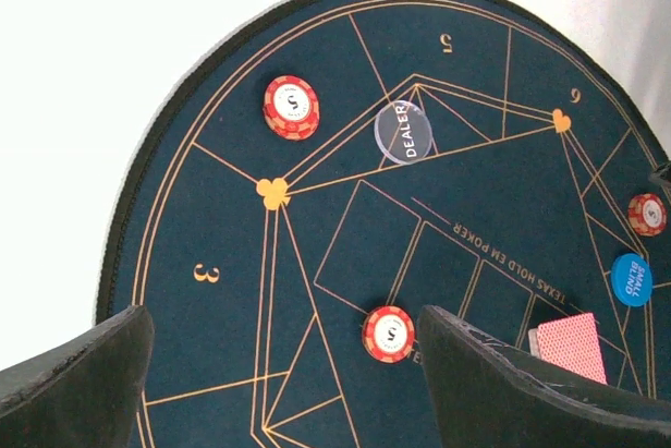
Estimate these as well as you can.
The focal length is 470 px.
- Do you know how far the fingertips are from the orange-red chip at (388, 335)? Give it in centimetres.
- 20.3 centimetres
